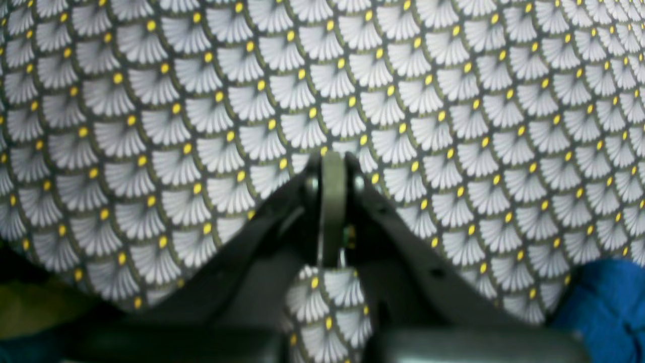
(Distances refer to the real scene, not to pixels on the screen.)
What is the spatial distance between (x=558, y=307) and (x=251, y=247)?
8.97 inches

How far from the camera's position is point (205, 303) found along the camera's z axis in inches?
2.04

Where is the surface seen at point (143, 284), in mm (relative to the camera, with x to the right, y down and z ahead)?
(-115, 63, 169)

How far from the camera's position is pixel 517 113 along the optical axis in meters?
0.194

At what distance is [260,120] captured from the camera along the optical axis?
182 mm

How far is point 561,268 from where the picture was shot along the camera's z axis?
0.621 feet

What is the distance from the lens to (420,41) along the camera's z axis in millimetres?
193

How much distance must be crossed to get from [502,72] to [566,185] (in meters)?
0.092

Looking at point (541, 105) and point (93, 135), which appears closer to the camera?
point (93, 135)

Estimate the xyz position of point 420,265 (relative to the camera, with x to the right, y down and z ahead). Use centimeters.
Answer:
(2.1, 1.9, 6.3)

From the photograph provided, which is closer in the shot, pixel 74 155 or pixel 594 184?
pixel 74 155

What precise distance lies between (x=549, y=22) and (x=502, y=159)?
11.1cm

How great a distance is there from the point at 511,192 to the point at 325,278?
0.464ft

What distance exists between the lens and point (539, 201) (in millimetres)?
191

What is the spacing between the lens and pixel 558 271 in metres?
0.189

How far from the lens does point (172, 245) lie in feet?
0.566

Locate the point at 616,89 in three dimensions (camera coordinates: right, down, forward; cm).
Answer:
(21.6, -7.1, 20.1)

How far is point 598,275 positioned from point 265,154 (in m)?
0.244

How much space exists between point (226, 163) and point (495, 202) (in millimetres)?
184

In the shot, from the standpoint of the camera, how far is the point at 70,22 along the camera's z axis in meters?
0.175
